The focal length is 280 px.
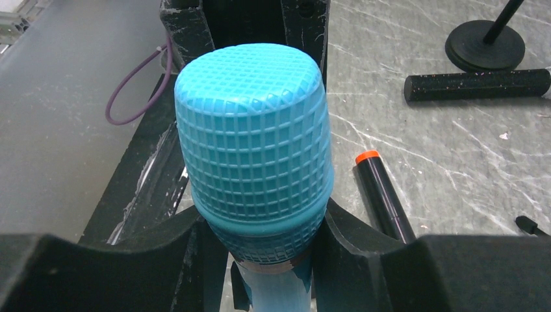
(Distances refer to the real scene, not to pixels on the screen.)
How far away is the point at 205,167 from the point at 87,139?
1.645 feet

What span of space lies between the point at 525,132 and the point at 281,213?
478 millimetres

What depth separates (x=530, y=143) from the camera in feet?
1.28

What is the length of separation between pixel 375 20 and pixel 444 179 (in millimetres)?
324

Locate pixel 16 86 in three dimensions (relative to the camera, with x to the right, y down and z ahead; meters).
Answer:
(-0.513, -0.133, 0.543)

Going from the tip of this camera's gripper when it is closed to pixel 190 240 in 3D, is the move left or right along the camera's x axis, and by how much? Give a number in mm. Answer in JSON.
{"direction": "left", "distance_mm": 21}

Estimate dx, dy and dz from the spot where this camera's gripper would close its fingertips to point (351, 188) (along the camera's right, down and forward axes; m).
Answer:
(0.104, 0.027, 0.239)

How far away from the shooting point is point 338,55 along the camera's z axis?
49.7cm

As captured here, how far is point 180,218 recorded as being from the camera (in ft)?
0.32

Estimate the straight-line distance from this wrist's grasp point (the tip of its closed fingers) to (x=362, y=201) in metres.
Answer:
0.26

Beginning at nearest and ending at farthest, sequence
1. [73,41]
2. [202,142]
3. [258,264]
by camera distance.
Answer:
[202,142]
[258,264]
[73,41]

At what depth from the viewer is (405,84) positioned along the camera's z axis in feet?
1.43

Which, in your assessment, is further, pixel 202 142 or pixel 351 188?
pixel 351 188

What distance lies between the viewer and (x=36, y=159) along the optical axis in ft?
1.51

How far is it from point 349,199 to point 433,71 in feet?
0.87

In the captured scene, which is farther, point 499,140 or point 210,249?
point 499,140

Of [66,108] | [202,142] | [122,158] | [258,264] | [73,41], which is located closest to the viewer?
[202,142]

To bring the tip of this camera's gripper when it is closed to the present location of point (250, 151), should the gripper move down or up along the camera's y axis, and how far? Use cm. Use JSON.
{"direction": "up", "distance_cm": 1.9}

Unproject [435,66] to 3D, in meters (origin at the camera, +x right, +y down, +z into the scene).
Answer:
(0.256, -0.146, 0.465)

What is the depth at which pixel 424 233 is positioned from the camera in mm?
353

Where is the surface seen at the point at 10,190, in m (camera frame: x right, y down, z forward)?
(-0.424, 0.055, 0.438)

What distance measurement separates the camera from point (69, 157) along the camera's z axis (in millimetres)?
454

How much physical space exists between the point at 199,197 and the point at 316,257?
0.189ft

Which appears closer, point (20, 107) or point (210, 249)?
point (210, 249)

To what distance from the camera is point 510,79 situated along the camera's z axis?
1.301ft

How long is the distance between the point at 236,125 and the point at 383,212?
32.3cm

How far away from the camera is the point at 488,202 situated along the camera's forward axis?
361 millimetres
